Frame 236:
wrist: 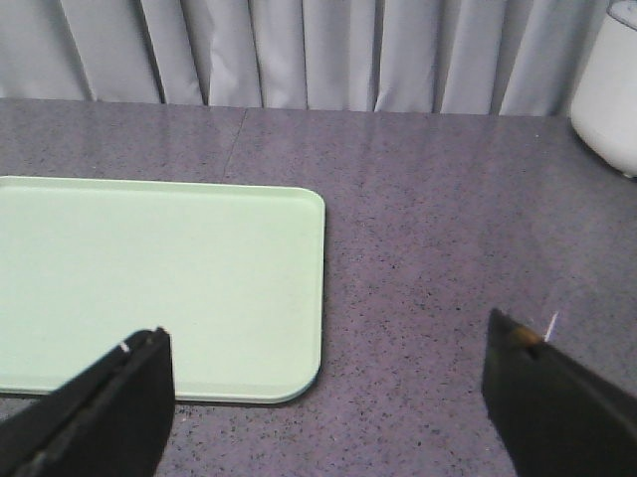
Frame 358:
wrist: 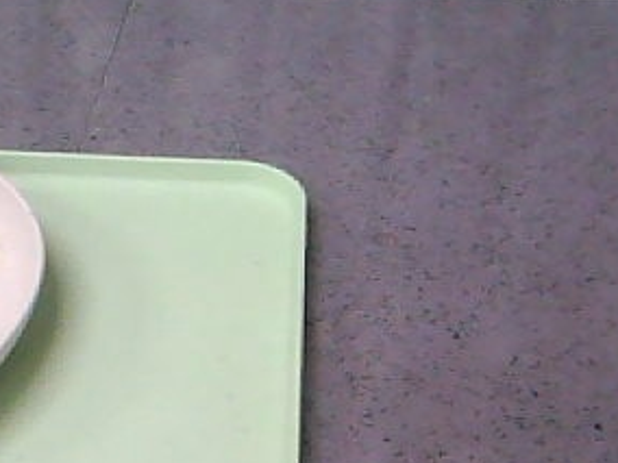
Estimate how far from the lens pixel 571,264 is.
49.2 cm
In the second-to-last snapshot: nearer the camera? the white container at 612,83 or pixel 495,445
pixel 495,445
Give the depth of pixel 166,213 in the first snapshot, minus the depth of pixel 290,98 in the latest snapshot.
-10.5 cm
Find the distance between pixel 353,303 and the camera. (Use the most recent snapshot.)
46.3 cm
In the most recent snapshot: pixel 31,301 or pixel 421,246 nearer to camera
pixel 31,301
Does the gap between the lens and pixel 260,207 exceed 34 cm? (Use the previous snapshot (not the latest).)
yes
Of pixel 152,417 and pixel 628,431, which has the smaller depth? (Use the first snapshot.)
pixel 628,431
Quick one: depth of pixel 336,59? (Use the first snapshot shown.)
68.6 cm
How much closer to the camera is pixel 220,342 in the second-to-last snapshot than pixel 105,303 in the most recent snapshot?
8.3 cm
